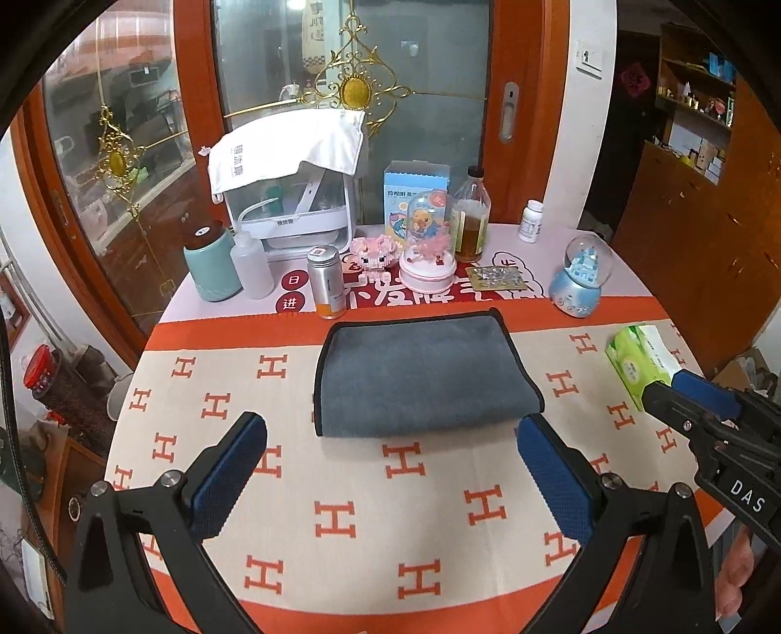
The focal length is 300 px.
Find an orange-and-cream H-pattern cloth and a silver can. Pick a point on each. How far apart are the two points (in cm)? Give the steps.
Orange-and-cream H-pattern cloth: pixel (342, 527), depth: about 28.3 cm
Silver can: pixel (326, 282), depth: about 44.4 cm
Difference in the image plane: about 29.7 cm
Depth difference = 44.4 - 28.3 = 16.1 cm
Straight-line distance = sqrt(difference in the image plane^2 + depth difference^2) = sqrt(29.7^2 + 16.1^2) = 33.8 cm
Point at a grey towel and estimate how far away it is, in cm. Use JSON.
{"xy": [420, 376], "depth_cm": 40.8}
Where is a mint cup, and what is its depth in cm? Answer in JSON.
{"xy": [211, 266], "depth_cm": 47.3}
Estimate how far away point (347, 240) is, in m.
0.603
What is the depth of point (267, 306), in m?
0.522
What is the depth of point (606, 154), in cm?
200.2
